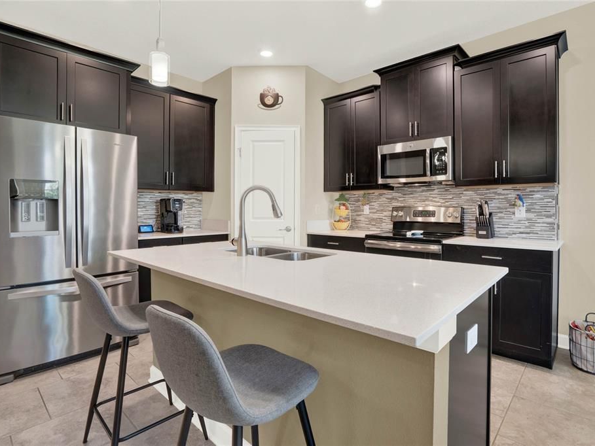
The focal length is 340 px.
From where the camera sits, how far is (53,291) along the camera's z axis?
2.59 m

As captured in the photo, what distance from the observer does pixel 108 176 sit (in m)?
2.89

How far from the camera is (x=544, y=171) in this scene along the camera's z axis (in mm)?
2625

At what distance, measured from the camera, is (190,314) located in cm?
174

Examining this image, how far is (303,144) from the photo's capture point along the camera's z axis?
400 centimetres

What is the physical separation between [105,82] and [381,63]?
286 cm

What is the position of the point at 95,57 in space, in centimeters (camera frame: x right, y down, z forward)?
(-177, -146, 305)

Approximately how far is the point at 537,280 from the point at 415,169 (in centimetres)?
144

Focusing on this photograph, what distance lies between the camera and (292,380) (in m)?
1.07

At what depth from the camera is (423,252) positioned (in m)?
3.04

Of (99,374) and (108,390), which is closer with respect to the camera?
(99,374)

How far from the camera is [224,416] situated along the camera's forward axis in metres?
0.87

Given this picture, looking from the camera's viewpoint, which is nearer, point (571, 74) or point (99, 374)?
point (99, 374)

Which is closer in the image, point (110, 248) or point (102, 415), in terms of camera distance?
point (102, 415)

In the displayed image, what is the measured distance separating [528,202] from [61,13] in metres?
4.37

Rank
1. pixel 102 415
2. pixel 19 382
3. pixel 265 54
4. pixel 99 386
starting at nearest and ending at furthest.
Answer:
1. pixel 99 386
2. pixel 102 415
3. pixel 19 382
4. pixel 265 54

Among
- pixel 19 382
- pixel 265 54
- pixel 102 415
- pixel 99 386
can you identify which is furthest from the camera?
pixel 265 54

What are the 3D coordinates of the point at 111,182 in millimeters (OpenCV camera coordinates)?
(-1551, -337, 2903)

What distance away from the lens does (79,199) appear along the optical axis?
2.72 m

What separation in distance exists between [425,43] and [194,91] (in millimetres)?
2850

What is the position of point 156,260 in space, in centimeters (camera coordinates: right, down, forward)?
(-73, 19, 179)

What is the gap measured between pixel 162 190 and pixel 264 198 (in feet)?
3.76

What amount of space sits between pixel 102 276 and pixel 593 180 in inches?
160
